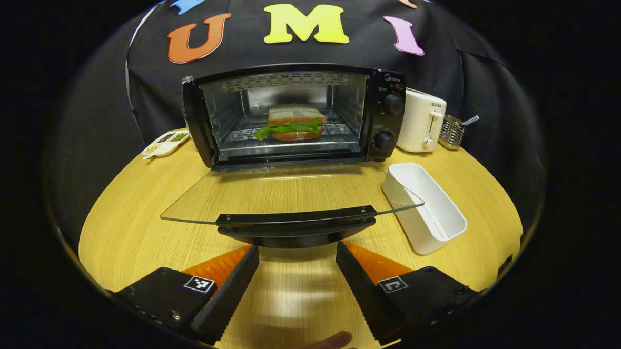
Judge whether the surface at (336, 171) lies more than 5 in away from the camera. Yep
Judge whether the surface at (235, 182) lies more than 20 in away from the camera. Nope
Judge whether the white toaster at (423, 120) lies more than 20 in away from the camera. Nope
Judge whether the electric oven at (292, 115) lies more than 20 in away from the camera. Nope
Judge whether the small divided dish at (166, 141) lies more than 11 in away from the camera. Yep
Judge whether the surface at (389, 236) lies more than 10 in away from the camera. Nope
